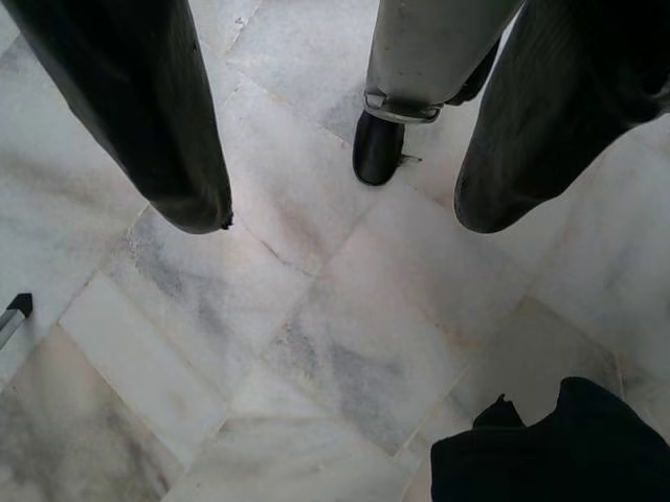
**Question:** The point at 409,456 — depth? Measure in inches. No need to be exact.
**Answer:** 25 in

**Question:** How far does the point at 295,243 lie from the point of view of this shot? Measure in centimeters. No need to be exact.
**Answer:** 63 cm

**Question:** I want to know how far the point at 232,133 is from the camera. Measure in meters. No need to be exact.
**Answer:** 0.63 m

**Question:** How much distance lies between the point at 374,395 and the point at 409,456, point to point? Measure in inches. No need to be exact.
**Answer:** 4 in

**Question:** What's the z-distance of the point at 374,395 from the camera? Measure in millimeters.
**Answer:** 632 mm

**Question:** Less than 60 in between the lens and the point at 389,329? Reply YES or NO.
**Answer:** YES

